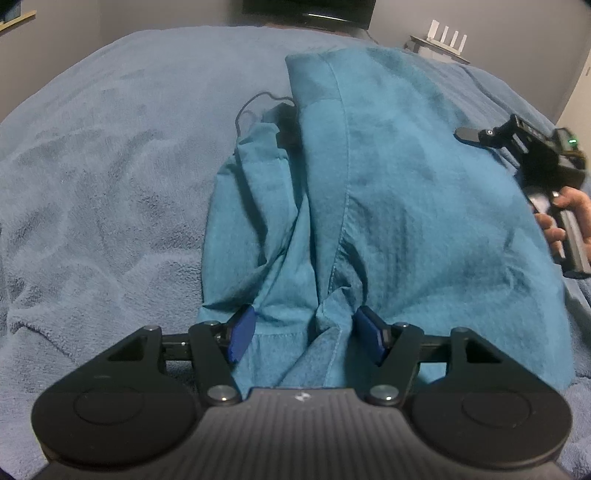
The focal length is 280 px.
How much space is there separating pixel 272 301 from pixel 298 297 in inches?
0.57

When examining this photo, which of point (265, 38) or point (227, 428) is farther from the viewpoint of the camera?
point (265, 38)

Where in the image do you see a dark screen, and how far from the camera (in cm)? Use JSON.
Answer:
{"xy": [306, 11], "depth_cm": 117.5}

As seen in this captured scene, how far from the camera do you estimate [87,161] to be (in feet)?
0.726

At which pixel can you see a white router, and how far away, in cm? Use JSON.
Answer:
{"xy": [448, 48], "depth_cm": 124.5}

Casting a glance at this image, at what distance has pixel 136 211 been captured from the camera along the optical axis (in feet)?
0.646

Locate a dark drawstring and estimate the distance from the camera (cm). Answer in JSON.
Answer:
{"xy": [249, 101], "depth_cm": 33.6}

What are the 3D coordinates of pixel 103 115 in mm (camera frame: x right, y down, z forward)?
(-283, -188, 285)

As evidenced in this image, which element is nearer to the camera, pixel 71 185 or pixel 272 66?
pixel 71 185

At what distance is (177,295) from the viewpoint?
16.4 cm

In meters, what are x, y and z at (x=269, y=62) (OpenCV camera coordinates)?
(-0.061, -0.372, 0.461)

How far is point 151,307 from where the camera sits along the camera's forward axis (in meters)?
0.156

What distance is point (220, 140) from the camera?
0.267 metres

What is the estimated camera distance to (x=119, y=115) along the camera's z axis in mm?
286

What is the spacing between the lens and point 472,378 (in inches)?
2.26

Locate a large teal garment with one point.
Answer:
[388,192]

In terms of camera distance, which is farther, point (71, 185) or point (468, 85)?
point (468, 85)

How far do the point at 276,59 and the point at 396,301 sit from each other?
549 millimetres

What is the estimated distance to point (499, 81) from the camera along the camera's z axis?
70.8 centimetres

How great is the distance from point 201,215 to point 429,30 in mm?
1961

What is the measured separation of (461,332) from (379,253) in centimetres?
7.5
